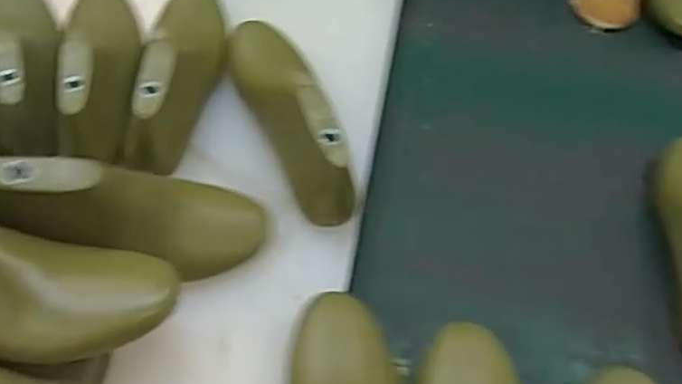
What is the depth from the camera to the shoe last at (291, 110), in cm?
62.4
